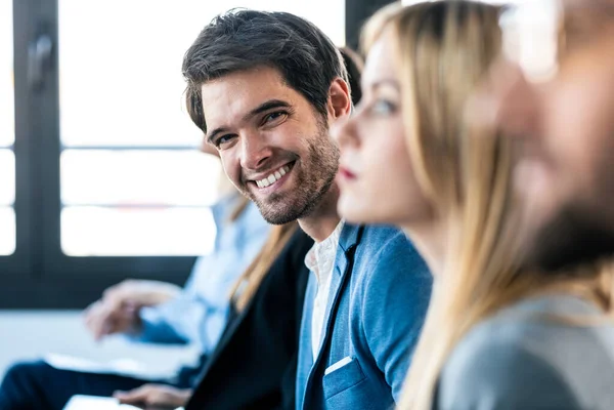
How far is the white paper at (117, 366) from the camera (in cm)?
252.8
